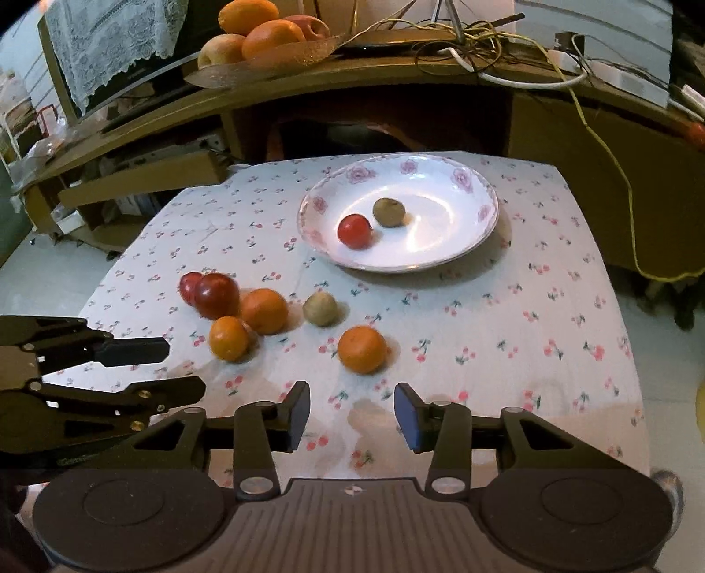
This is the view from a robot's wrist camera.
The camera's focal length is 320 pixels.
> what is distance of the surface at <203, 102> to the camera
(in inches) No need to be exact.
14 in
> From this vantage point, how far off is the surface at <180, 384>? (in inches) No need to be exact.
7 in
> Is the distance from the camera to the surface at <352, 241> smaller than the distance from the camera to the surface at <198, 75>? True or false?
True
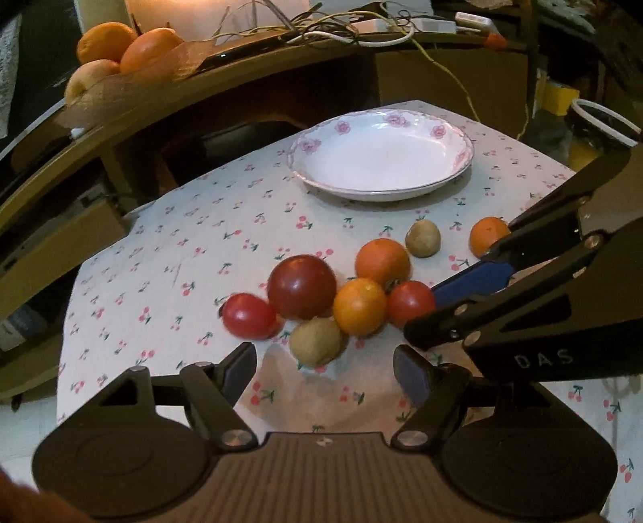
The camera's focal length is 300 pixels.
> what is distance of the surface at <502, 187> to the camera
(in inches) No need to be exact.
9 in
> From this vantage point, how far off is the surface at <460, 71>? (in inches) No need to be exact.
16 in
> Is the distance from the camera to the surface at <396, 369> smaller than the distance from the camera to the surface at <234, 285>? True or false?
True
